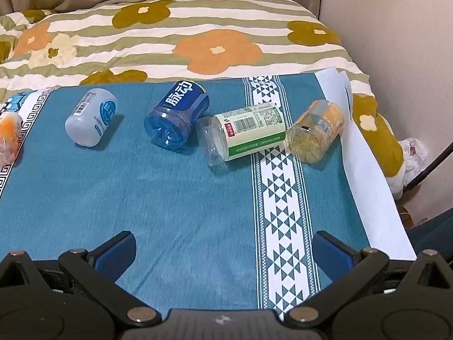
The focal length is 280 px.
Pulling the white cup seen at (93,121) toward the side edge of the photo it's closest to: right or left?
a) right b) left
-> b
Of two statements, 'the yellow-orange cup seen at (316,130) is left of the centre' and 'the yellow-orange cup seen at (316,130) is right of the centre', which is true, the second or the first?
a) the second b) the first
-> a
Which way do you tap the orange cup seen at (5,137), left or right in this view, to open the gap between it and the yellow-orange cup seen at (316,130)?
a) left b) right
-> a
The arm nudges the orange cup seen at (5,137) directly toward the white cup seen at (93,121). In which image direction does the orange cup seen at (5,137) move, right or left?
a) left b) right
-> b
